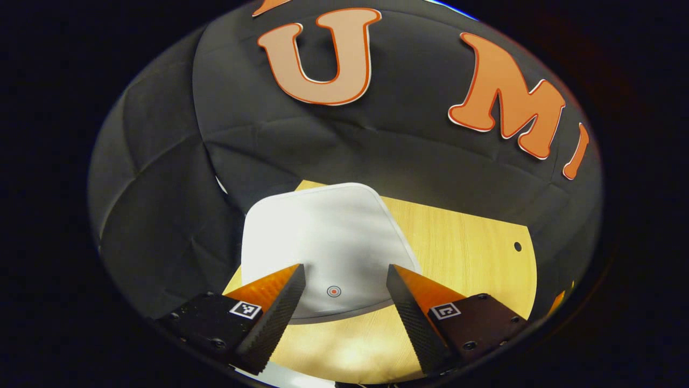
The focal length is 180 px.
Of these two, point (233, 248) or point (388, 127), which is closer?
point (388, 127)

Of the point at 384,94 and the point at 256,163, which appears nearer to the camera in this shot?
the point at 384,94

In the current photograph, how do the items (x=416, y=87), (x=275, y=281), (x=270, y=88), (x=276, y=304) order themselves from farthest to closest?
(x=270, y=88) > (x=416, y=87) > (x=275, y=281) > (x=276, y=304)

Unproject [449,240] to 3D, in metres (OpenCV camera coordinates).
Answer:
(0.266, 0.124, 0.363)

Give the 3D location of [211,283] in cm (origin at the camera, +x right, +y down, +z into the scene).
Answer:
(-59.6, 44.4, 50.7)

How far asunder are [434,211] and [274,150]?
0.519 m

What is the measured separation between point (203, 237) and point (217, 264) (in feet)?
0.537

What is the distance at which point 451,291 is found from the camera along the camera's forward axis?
8.4 cm

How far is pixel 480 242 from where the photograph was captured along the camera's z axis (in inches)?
13.20

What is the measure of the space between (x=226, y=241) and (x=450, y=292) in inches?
33.32

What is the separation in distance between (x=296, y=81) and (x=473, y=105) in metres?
0.382

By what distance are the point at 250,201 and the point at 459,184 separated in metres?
0.799

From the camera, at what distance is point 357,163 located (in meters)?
0.456

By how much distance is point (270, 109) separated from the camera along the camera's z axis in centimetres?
37.1

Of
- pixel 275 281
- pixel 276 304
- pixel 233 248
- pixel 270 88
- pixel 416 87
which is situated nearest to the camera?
pixel 276 304

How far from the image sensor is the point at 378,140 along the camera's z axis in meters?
0.380

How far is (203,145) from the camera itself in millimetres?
477

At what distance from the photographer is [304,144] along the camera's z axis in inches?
17.48

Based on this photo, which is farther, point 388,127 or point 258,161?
point 258,161

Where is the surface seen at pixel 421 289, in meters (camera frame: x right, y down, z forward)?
(0.055, 0.075, 0.097)

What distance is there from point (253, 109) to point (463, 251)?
69.1 centimetres

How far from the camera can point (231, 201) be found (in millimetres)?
679

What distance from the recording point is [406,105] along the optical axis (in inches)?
11.29
